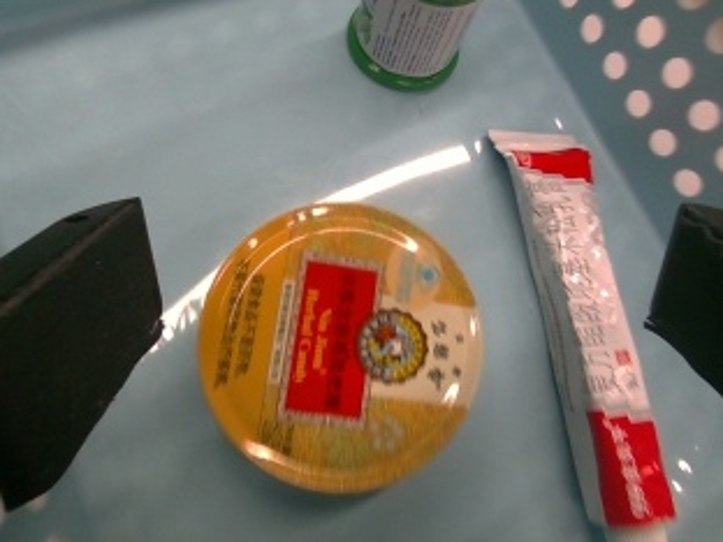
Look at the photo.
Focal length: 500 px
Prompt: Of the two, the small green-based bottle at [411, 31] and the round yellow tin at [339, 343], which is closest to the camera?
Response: The round yellow tin

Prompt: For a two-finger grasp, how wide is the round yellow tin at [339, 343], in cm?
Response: Roughly 6.8cm

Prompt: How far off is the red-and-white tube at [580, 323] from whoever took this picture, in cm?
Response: Roughly 14.1cm

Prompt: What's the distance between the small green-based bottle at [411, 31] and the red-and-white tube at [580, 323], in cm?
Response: Roughly 9.7cm

